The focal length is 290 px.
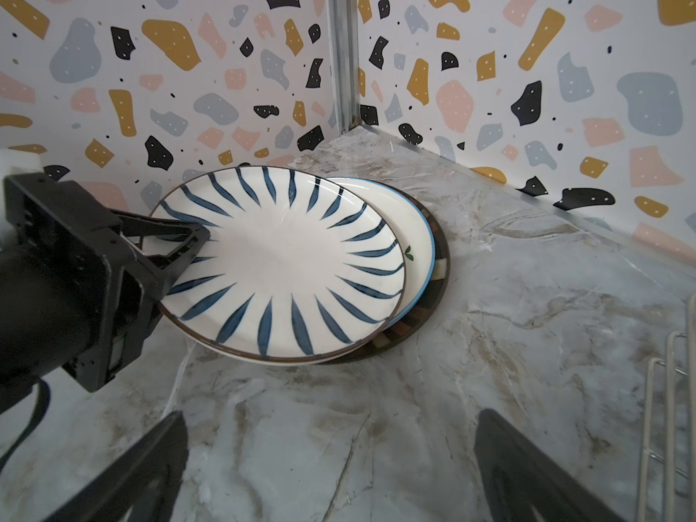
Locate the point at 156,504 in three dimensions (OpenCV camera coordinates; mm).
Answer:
(-52, 62, 77)

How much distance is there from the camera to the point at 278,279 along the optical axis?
0.231 metres

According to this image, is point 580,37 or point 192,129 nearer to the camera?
point 580,37

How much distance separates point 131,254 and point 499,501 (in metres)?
0.161

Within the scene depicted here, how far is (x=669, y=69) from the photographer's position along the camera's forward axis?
257mm

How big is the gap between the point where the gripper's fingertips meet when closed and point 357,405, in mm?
134

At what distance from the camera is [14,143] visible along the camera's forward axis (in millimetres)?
291

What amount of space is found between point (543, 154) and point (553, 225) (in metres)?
0.088

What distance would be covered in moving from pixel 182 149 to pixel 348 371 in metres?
0.371

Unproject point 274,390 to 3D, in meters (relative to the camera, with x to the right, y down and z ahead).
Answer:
(-0.058, 0.095, 0.226)

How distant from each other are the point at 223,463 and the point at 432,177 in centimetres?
36.8

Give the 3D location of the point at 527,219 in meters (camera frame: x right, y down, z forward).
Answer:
(0.198, -0.043, 0.335)

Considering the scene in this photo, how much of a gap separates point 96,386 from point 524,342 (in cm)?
29.9

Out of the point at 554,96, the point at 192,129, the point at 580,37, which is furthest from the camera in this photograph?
the point at 192,129

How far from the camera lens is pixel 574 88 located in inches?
12.04

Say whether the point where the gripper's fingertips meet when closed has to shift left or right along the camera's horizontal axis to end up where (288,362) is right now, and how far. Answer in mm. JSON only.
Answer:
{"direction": "left", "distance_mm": 29}

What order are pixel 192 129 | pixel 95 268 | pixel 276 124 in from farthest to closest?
pixel 276 124
pixel 192 129
pixel 95 268

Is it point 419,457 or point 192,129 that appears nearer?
point 419,457

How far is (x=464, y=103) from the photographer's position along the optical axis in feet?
1.292

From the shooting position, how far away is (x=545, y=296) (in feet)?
0.892

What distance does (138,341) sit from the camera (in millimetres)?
166

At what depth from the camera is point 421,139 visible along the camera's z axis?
0.474 meters

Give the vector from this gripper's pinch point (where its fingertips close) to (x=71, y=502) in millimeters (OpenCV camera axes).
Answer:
(-52, -2, -36)

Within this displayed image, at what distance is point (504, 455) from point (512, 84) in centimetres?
38.4

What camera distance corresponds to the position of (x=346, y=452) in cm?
19.9

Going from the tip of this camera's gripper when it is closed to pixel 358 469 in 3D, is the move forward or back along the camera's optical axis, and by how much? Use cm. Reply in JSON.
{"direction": "forward", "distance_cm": 9.8}

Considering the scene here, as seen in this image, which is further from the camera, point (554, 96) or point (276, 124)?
point (276, 124)
